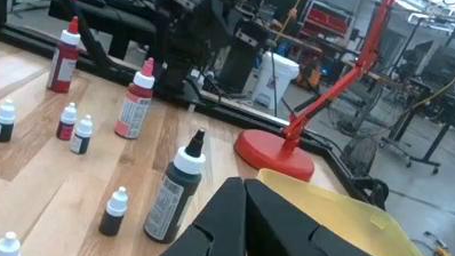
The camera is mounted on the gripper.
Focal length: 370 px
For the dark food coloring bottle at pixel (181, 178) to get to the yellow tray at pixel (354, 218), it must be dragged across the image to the right.
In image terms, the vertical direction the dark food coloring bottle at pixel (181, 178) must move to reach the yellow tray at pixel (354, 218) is down.
